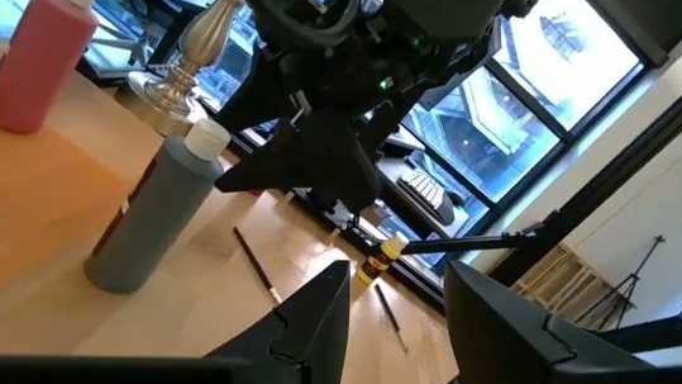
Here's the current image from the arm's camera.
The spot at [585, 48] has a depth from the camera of 329.3 centimetres.
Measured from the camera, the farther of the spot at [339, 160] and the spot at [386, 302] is the spot at [386, 302].
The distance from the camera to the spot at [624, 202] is 324.7 centimetres.
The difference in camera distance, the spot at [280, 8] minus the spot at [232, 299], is -19.4 centimetres.
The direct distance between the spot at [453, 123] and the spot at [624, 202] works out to 153.9 centimetres.
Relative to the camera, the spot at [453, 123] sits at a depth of 356.7 centimetres.
